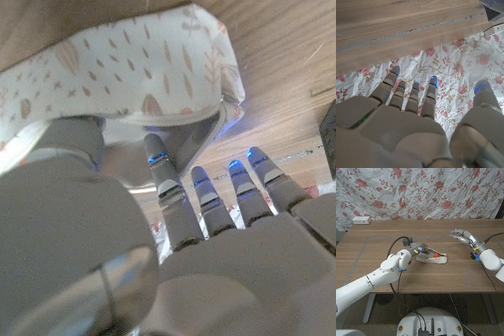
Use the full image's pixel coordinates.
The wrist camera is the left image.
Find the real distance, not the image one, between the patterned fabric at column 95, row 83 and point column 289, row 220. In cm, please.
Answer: 8.9 centimetres
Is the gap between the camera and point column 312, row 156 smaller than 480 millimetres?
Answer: yes
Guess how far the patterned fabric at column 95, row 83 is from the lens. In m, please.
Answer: 0.099 metres
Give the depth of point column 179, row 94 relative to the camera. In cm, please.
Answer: 9.4 centimetres
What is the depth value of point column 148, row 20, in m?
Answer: 0.092 metres
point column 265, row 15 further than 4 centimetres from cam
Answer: yes
